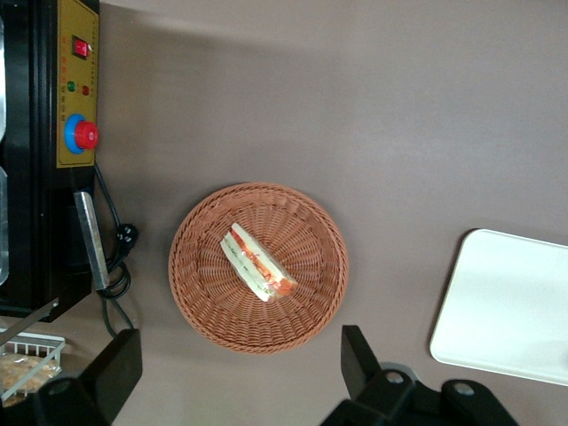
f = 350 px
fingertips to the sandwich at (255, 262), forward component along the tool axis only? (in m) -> Approximately 0.351 metres.
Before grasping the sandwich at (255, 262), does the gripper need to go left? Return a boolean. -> True
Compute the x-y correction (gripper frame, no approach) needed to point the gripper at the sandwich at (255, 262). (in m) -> Left: 0.033 metres and down: 0.074 metres.
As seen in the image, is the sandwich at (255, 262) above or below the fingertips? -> Above.
